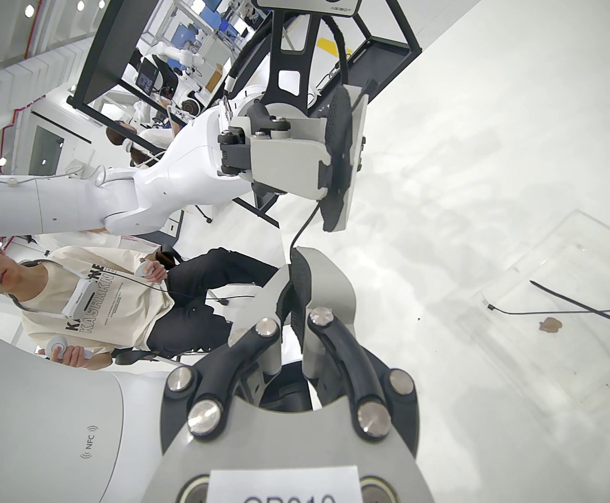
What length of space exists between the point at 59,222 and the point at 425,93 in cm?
56.8

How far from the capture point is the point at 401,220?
27.4 cm

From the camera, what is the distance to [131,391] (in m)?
0.349

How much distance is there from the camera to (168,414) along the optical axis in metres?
0.064

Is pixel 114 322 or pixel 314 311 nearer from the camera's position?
pixel 314 311

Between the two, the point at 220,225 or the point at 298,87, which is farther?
the point at 220,225

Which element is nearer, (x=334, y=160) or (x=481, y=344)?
(x=334, y=160)

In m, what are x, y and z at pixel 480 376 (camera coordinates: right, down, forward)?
(0.147, 0.096, 0.176)

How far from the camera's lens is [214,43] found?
289.7 cm

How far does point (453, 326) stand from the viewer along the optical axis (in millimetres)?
201

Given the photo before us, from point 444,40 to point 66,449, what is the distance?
0.755 metres

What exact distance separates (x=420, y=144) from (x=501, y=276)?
0.194 metres

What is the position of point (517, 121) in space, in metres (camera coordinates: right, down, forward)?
(0.232, -0.140, 0.215)

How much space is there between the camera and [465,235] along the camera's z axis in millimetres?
218

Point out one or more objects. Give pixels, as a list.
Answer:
- thin black zip tie (302, 228)

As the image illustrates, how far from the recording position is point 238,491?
0.047 meters

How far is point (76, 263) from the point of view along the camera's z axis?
804 millimetres

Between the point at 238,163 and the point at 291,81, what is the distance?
11.5cm
